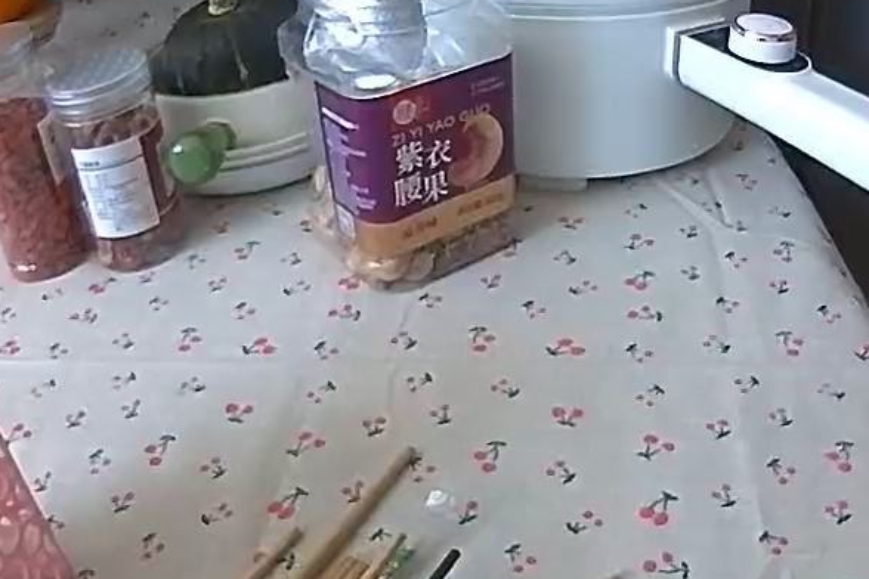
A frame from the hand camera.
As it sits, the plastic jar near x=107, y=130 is 125mm tall.
